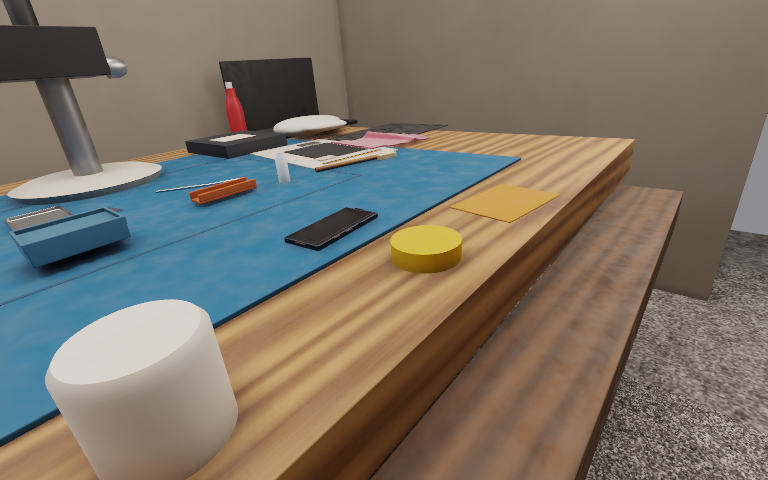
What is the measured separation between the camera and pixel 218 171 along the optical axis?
113.7 cm

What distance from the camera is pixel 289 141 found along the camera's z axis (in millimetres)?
1553

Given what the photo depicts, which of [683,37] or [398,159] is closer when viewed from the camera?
[398,159]

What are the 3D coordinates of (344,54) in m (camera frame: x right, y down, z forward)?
(-0.238, -1.117, 2.310)

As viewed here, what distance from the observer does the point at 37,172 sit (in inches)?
54.00

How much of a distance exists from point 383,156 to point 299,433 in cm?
90.3

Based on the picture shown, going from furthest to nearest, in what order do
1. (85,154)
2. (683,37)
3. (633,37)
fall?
1. (633,37)
2. (683,37)
3. (85,154)

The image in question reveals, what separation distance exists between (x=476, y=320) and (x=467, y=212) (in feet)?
0.869

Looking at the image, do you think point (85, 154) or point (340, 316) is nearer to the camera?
point (340, 316)

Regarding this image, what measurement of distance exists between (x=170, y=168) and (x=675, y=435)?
1.675m

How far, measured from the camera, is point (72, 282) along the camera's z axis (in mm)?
542

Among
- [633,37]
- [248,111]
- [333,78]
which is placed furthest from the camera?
[333,78]

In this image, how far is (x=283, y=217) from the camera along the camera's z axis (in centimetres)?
72.5

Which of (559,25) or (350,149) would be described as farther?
(559,25)

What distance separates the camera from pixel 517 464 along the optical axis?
363 mm

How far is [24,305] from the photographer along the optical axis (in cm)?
49.2

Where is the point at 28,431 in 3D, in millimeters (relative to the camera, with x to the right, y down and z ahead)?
(-293, 158, 316)

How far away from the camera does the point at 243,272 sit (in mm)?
531

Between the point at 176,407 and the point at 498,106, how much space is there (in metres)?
1.877

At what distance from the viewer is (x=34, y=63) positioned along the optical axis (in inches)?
34.90

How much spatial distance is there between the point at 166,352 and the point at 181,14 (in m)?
1.851

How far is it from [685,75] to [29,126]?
2.311m

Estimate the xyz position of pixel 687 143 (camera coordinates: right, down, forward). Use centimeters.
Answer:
(113.2, -36.0, 143.1)
